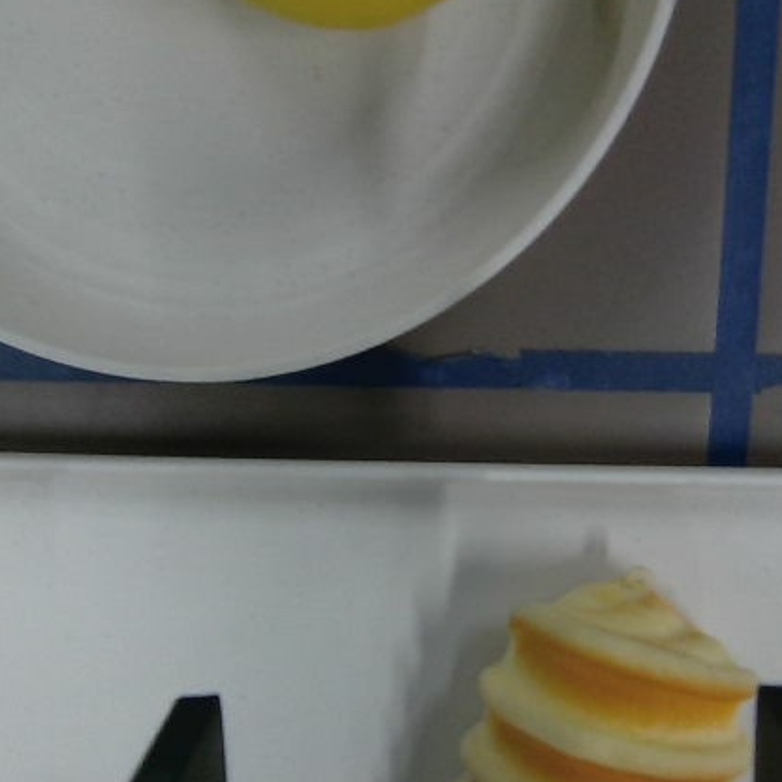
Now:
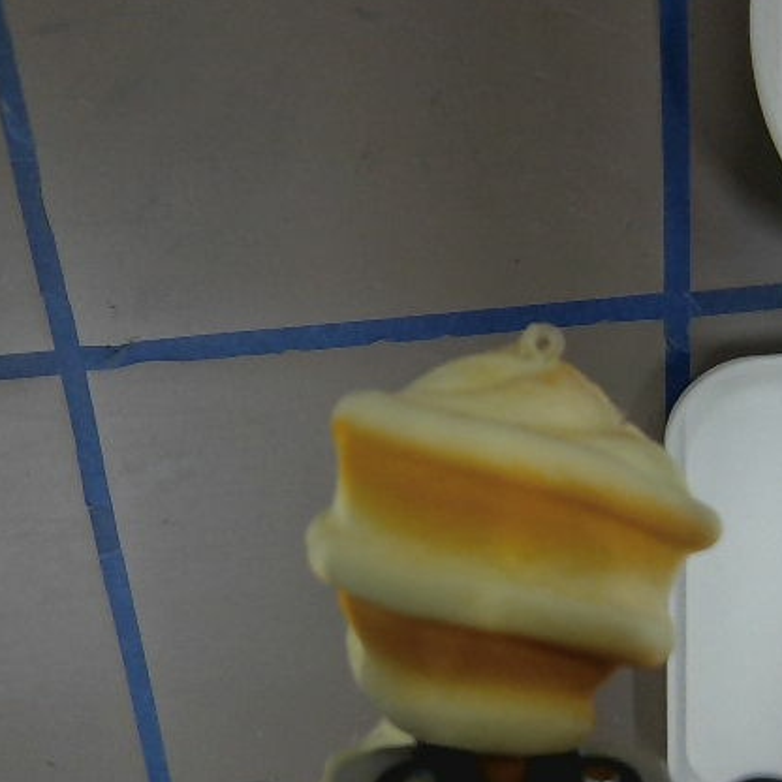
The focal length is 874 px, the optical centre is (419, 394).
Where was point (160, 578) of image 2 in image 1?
out of view
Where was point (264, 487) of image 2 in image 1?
out of view
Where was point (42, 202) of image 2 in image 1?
out of view
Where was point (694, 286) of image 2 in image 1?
out of view
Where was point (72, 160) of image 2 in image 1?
out of view
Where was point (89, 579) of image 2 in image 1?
out of view
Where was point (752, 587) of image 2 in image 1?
out of view
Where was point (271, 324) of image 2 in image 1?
out of view
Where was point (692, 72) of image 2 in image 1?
out of view
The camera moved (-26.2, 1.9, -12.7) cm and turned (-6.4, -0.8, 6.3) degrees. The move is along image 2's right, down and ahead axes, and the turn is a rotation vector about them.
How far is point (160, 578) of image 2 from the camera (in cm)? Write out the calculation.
Same point in image 1: out of view, so can't triangulate
Depth by eye ≈ 37.3 cm
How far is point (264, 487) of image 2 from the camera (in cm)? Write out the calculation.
Same point in image 1: out of view, so can't triangulate
Depth by eye ≈ 36.1 cm
